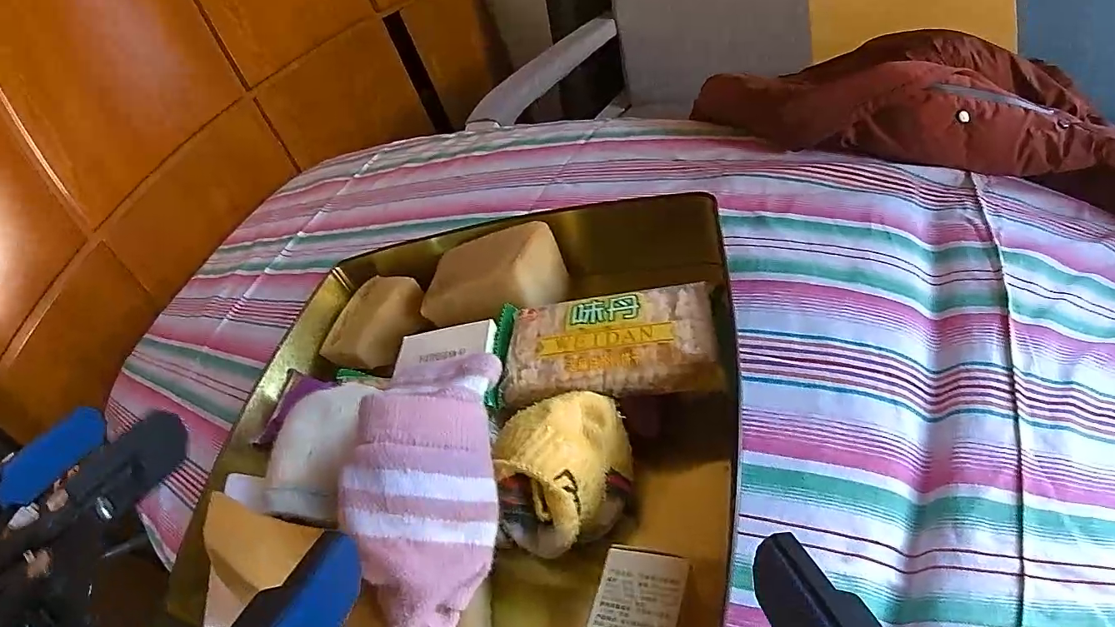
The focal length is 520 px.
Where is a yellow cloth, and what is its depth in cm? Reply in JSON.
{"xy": [567, 457], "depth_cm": 18.2}
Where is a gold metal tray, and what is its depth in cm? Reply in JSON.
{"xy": [642, 224], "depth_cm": 28.0}
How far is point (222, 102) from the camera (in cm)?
66.6
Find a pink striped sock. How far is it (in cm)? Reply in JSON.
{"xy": [426, 499], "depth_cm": 15.2}
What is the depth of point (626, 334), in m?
0.212
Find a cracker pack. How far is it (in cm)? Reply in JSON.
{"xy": [609, 340], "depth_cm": 21.3}
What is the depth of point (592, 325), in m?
0.222
